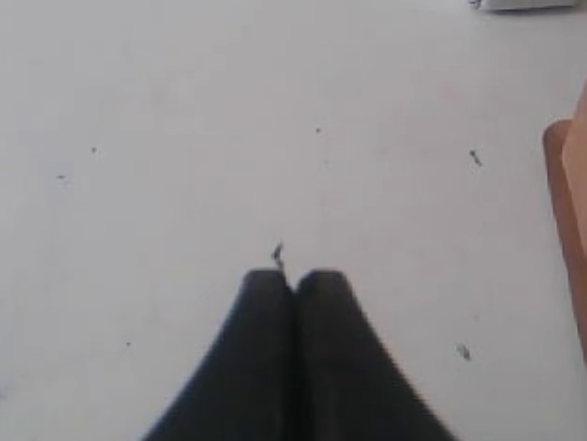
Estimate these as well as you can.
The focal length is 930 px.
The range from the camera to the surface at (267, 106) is 334 mm.
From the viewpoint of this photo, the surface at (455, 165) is 311 mm away.
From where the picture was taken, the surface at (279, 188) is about 308 mm away.
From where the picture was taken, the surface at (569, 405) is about 254 mm away.
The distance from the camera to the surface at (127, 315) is 278 mm.
